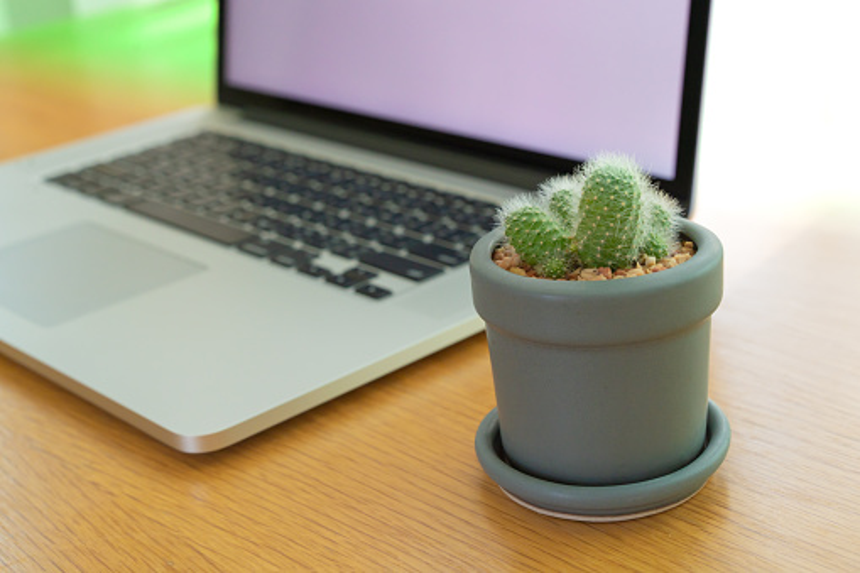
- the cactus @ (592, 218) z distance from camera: 21.0 inches.
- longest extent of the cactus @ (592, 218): 2.4 inches.
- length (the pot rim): 3.3 inches.
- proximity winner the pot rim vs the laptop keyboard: The pot rim.
